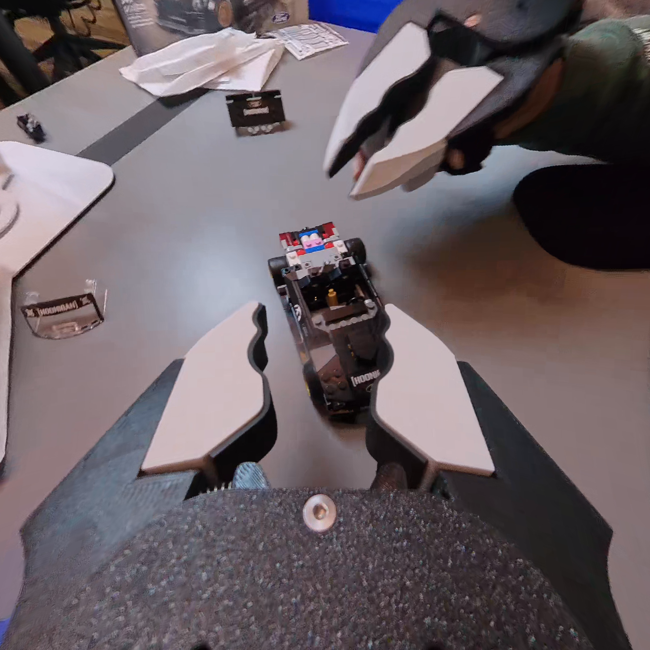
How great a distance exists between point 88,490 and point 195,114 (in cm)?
43.7

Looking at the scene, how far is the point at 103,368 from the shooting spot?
196mm

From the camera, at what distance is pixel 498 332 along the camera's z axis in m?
0.218

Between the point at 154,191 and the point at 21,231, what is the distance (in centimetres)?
11.7

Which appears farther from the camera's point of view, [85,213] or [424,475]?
[85,213]

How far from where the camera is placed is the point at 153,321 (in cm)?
21.4

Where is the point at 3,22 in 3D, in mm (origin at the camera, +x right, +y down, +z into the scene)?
(-393, -370, 333)

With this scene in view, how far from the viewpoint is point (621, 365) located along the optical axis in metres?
0.207

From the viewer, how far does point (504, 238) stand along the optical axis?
0.867ft

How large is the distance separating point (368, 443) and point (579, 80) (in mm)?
275

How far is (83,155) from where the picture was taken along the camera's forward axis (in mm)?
304

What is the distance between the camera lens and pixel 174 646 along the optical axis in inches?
1.41

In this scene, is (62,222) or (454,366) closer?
(454,366)

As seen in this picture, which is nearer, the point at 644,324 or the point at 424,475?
the point at 424,475

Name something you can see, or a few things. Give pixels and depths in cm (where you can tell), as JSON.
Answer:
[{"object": "black plate", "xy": [255, 110], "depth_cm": 31.9}, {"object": "grey table", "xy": [176, 218], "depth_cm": 26.6}, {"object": "black lego car", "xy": [327, 316], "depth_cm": 18.7}, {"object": "clear windscreen", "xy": [63, 313]}]

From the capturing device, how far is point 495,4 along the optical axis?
0.143 m

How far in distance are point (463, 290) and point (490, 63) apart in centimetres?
14.5

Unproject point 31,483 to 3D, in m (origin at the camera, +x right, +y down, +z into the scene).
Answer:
(-0.175, 0.094, 0.163)
